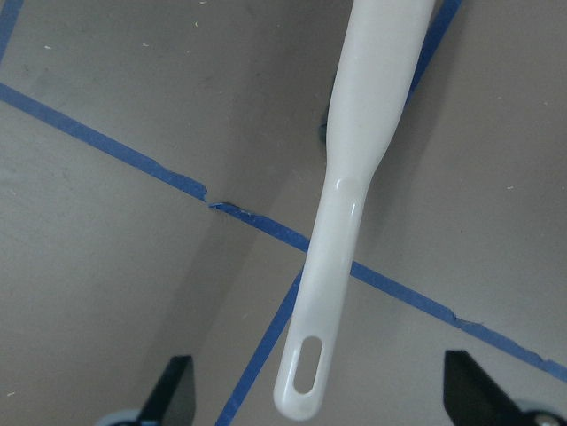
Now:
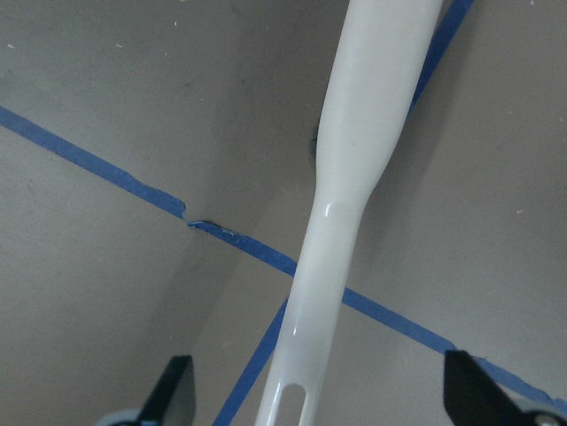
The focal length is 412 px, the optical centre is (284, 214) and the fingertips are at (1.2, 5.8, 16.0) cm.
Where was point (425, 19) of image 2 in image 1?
[421, 15]
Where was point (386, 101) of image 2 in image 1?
[388, 88]
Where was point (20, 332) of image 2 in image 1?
[56, 310]
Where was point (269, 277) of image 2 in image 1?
[284, 253]
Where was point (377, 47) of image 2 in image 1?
[379, 40]
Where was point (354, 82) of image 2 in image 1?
[360, 71]
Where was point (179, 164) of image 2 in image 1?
[201, 151]
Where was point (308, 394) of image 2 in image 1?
[325, 345]
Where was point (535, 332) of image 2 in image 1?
[528, 298]
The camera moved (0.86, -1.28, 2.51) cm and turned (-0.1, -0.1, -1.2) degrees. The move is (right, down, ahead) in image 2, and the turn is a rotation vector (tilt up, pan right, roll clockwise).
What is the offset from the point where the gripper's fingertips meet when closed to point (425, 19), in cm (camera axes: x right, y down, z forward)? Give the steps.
Same point in image 1: (421, 15)
Lens distortion: small
With the camera's turn undone = (421, 15) rotated by (0.1, 0.1, 1.2) degrees = (426, 17)
Disparity in y = 17 - 19 = -2 px, too small to triangulate
Estimated depth ≈ 17.4 cm
Right of the camera = (x - centre x) * depth / focal length = (425 - 284) * 17.4 / 412 = 6.0 cm
Down from the camera = (y - centre y) * depth / focal length = (19 - 214) * 17.4 / 412 = -8.2 cm
Offset = (right, down, depth) - fingertips = (6.0, -8.2, 17.4) - (1.2, 5.8, 16.0) = (4.8, -14.0, 1.4) cm
Between the fingers? no
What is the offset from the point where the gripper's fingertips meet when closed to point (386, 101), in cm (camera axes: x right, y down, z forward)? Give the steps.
Same point in image 1: (388, 88)
Lens distortion: small
With the camera's turn undone = (388, 88) rotated by (0.1, 0.1, 1.2) degrees = (391, 89)
Disparity in y = 89 - 101 = -12 px
Pixels from centre = 89 - 214 = -125 px
Depth = (focal length * move down - pixels from centre * move ahead) / disparity = (412 * (-1.28) - (-125) * 2.51) / (-12) = (-527.36 - (-313.75)) / (-12) = -213.61 / (-12) = 17.8 cm
Right of the camera = (x - centre x) * depth / focal length = (386 - 284) * 17.8 / 412 = 4.4 cm
Down from the camera = (y - centre y) * depth / focal length = (101 - 214) * 17.8 / 412 = -4.9 cm
Offset = (right, down, depth) - fingertips = (4.4, -4.9, 17.8) - (1.2, 5.8, 16.0) = (3.2, -10.7, 1.8) cm
Between the fingers? no
